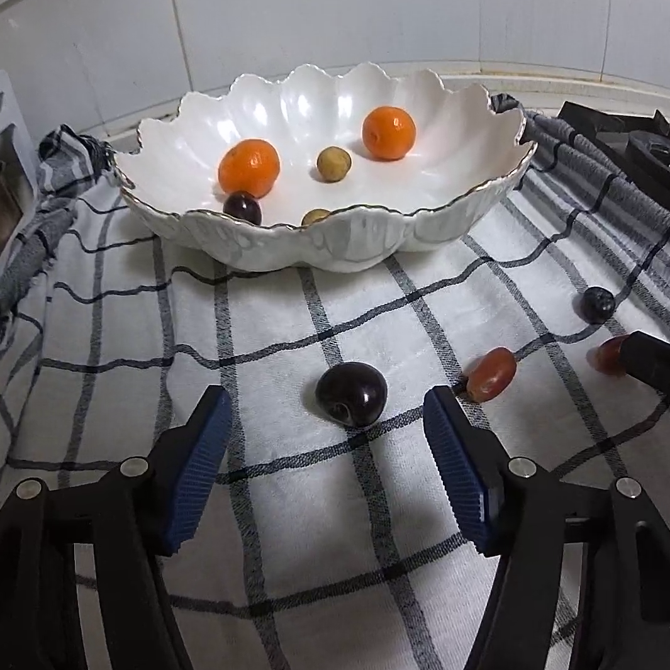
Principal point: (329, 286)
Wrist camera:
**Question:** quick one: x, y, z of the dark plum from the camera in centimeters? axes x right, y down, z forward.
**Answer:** (0.9, 4.0, 14.7)

